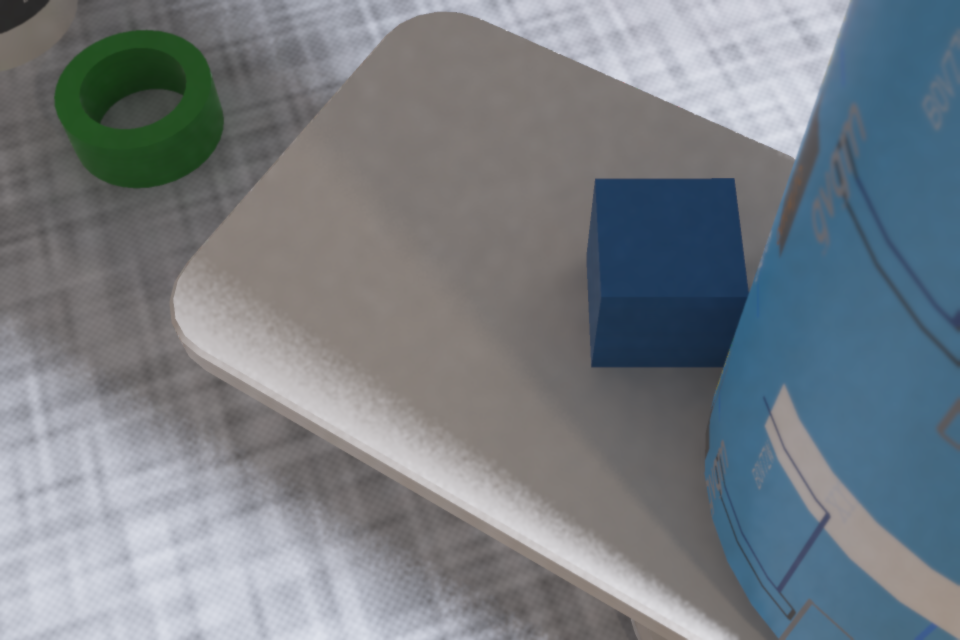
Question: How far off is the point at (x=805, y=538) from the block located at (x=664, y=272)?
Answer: Approx. 5.6 cm.

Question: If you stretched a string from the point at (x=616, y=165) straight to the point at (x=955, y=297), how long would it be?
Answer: Approx. 14.1 cm.

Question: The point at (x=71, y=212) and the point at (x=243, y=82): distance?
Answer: Approx. 6.9 cm.

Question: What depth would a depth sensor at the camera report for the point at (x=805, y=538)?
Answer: Approx. 16.1 cm.

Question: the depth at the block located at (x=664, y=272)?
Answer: Approx. 20.1 cm.

